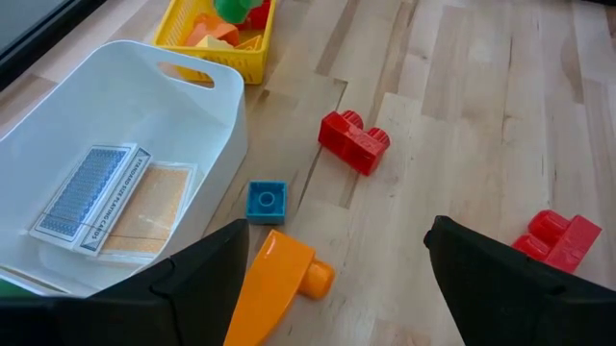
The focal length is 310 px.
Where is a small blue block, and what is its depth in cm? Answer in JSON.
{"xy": [266, 201], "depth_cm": 26.7}
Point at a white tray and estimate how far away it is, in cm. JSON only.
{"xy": [116, 104], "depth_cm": 29.5}
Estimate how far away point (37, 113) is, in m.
0.23
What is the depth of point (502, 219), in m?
0.28
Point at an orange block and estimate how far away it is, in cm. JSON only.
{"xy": [208, 24], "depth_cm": 36.0}
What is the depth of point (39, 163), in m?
0.24
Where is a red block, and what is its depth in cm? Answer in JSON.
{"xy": [358, 145], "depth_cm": 28.1}
